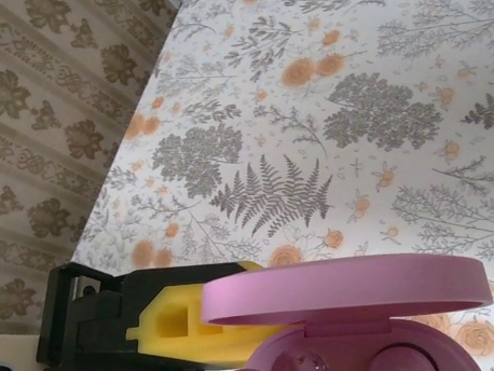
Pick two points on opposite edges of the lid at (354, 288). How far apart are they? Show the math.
Real span ≈ 5.5 cm
Edges: (201, 300), (487, 279)
Apparent span = √((487 − 201)² + (300 − 279)²) = 287 px
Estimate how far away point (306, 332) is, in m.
0.108
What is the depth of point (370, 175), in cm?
42.5
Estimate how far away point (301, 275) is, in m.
0.075
